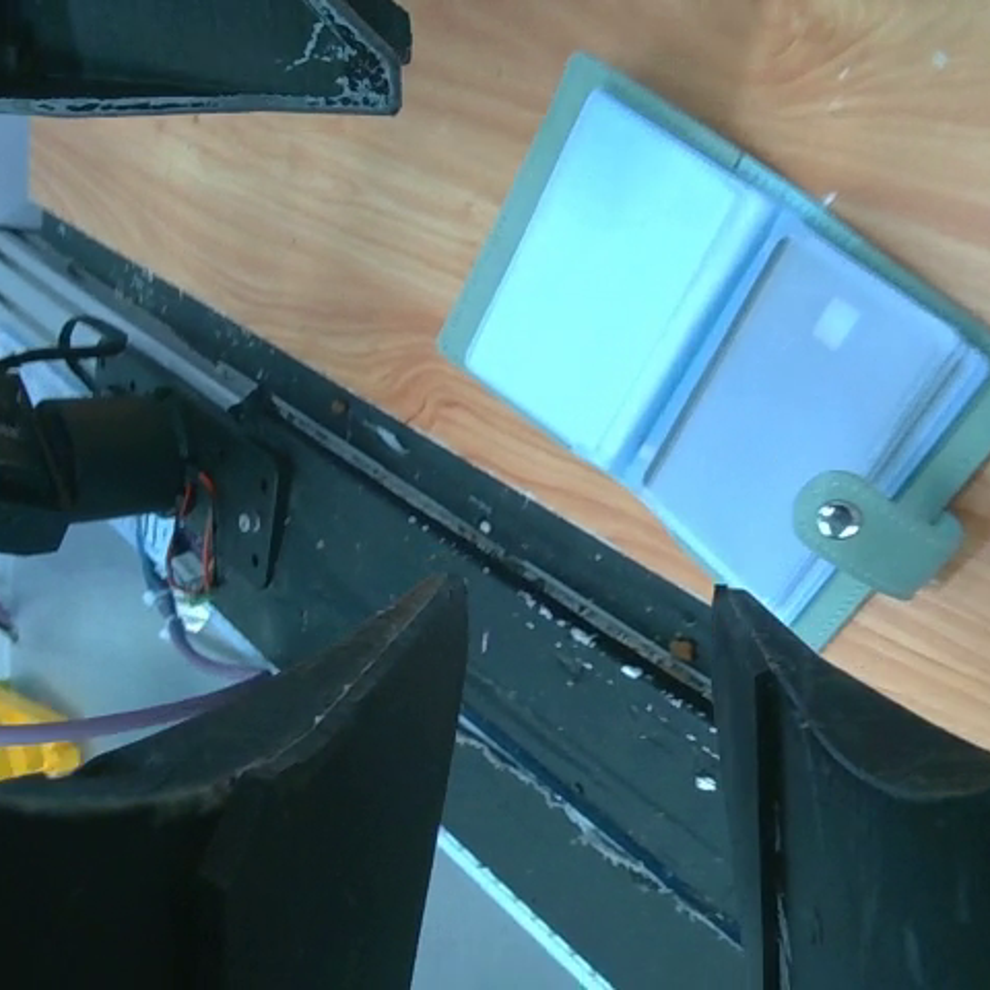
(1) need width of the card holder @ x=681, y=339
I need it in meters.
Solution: Approx. 0.098 meters.
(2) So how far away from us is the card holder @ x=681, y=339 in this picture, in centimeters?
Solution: Approx. 25.6 centimeters.
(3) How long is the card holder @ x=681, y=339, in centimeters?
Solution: Approx. 16.3 centimeters.
